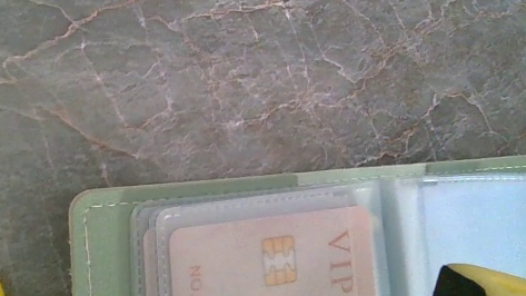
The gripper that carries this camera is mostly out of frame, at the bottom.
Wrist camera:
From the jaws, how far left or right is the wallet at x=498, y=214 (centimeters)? The left/right gap between the gripper fingers and the wallet at x=498, y=214 measures 8.7 centimeters to the right.
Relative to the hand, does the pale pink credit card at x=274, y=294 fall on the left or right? For alignment with the pale pink credit card at x=274, y=294, the direction of travel is right.
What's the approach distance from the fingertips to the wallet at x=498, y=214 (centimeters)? To be level with the wallet at x=498, y=214, the gripper must still advance 4.1 centimeters.
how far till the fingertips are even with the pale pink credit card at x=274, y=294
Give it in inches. The pale pink credit card at x=274, y=294 lies ahead of the gripper tips, along the gripper axis, by 0.4 inches.
